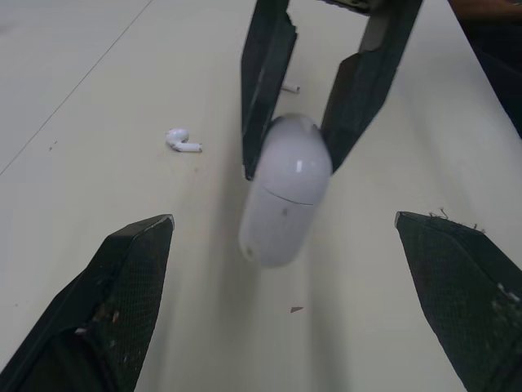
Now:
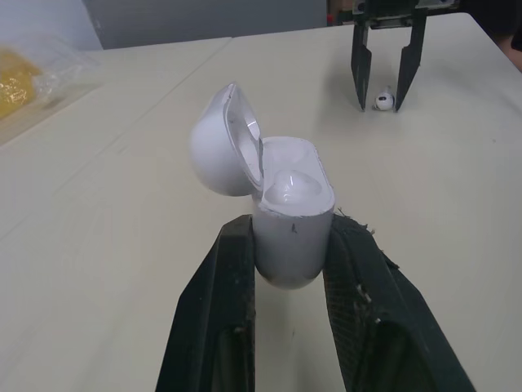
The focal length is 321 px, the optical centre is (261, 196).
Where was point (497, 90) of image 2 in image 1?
[452, 76]
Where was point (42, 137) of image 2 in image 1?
out of view
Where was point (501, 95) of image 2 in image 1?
[456, 83]
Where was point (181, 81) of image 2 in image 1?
[114, 32]
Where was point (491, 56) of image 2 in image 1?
[448, 32]
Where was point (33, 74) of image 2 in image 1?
out of view
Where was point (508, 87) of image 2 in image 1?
[462, 74]
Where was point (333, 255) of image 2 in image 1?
on the gripper
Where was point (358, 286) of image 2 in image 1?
on the gripper
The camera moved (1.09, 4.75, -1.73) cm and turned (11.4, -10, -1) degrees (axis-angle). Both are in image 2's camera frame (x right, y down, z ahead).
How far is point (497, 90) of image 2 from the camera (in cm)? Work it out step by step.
Match in image 1: (452, 76)
Lens distortion: small
Corrected for the turn = (452, 76) rotated by (-11.4, 10, 1) degrees = (525, 138)
Shift in y = 138 - 90 = 48 px
Pixels from centre = 138 - 196 = -58 px
Depth = (focal length * move down - pixels from centre * move ahead) / shift = (321 * 4.75 - (-58) * (-1.73)) / 48 = (1524.75 - 100.34) / 48 = 1424.41 / 48 = 29.7 cm
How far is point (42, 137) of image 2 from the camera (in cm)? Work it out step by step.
Match in image 1: out of view, so can't triangulate
Estimated depth ≈ 38.7 cm
